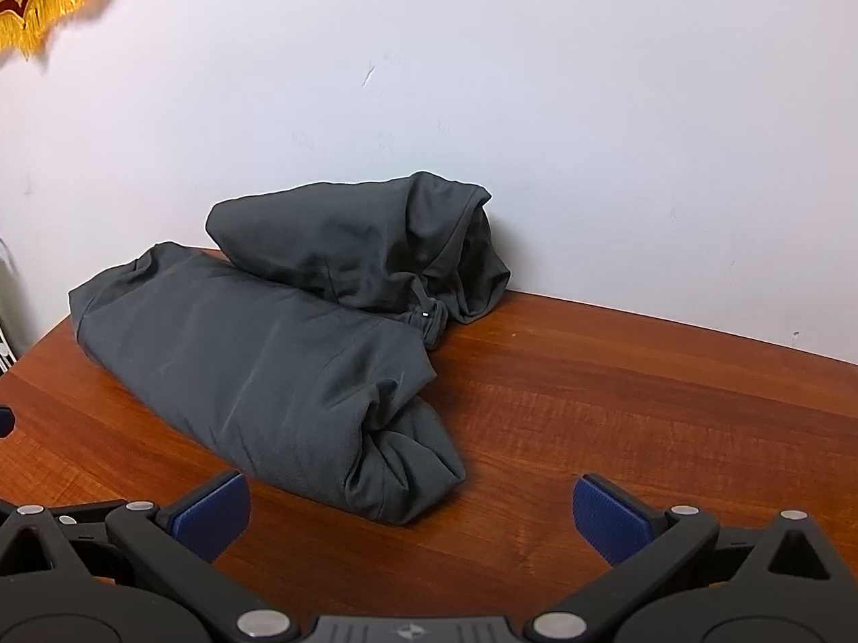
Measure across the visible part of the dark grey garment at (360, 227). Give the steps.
Physical size ≈ 27.6 cm
Opposite edges: (276, 192), (504, 288)
Size in pixels = √((504 − 276)² + (288 − 192)²) = 247 px
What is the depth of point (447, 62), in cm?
47.5
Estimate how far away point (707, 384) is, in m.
0.46
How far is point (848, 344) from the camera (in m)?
0.46
